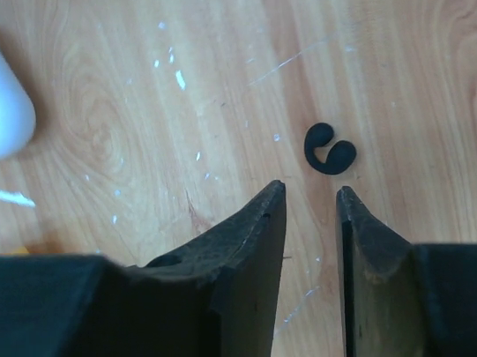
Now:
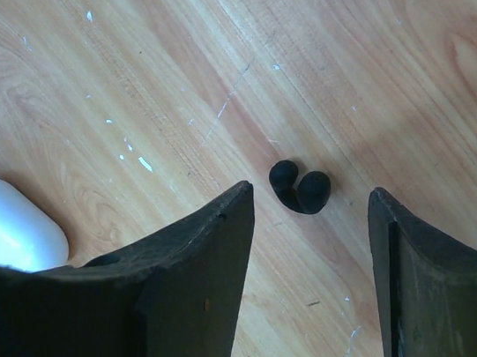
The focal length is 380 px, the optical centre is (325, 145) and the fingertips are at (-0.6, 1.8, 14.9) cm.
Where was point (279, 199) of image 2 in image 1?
[303, 154]
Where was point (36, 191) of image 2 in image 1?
[20, 57]
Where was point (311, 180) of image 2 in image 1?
[345, 145]
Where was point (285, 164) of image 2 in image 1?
[326, 126]
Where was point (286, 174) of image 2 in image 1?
[325, 136]
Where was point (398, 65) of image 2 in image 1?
[436, 86]
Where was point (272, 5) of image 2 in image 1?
[367, 2]
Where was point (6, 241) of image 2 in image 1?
out of view
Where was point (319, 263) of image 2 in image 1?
[308, 221]
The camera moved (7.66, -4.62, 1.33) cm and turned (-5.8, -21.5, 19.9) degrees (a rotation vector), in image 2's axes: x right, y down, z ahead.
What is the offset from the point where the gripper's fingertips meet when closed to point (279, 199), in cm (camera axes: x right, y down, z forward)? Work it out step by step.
Same point in image 1: (303, 154)
Lens distortion: small
Without the rotation = (303, 154) rotated by (5.8, 21.5, -19.9) degrees = (445, 97)
Shift in x = 445 - 279 = 166 px
Pixels from centre = 445 - 325 = 120 px
Depth = (focal length * move right - pixels from centre * move ahead) / shift = (380 * 7.66 - 120 * 1.33) / 166 = (2910.8 - 159.6) / 166 = 2751.2 / 166 = 16.6 cm
Right of the camera = (x - centre x) * depth / focal length = (279 - 325) * 16.6 / 380 = -2.0 cm
Down from the camera = (y - centre y) * depth / focal length = (199 - 145) * 16.6 / 380 = 2.4 cm
From the fingertips = (right, down, depth) - fingertips = (-2.0, 2.4, 16.6) - (-0.6, 1.8, 14.9) = (-1.4, 0.6, 1.7) cm
If I closed now, would that point be between the fingertips? maybe
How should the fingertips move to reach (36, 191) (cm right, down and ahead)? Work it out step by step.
Same point in image 1: (20, 57)
Lens distortion: small
Without the rotation = (20, 57) rotated by (5.8, 21.5, -19.9) degrees = (188, 106)
Shift in x = 188 - 36 = 152 px
Pixels from centre = 188 - 325 = -137 px
Depth = (focal length * move right - pixels from centre * move ahead) / shift = (380 * 7.66 - (-137) * 1.33) / 152 = (2910.8 - (-182.21)) / 152 = 3093.01 / 152 = 20.3 cm
Right of the camera ≈ -15.6 cm
Down from the camera ≈ 2.5 cm
From the fingertips = (right, down, depth) - fingertips = (-15.6, 2.5, 20.3) - (-0.6, 1.8, 14.9) = (-15.0, 0.7, 5.4) cm
If I closed now, would that point be between the fingertips? no
